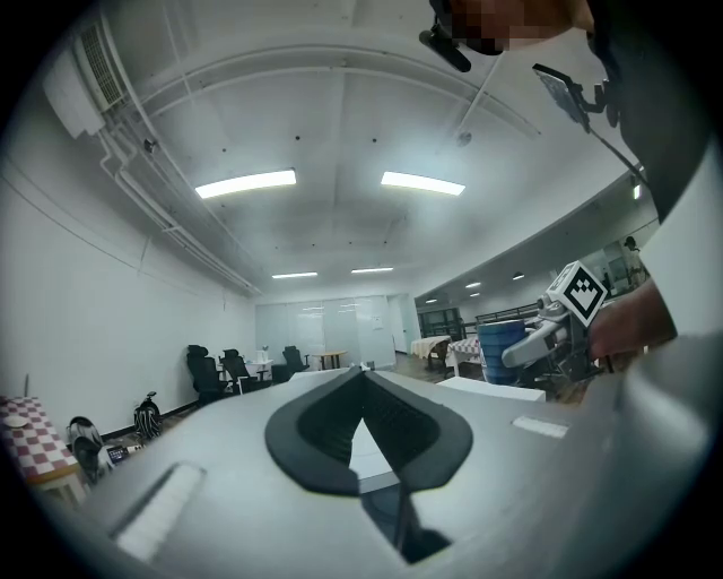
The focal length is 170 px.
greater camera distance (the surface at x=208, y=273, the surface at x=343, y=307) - The surface at x=343, y=307.
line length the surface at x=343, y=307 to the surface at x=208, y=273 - 405 cm.
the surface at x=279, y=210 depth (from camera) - 326 cm.
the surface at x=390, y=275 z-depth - 639 cm.
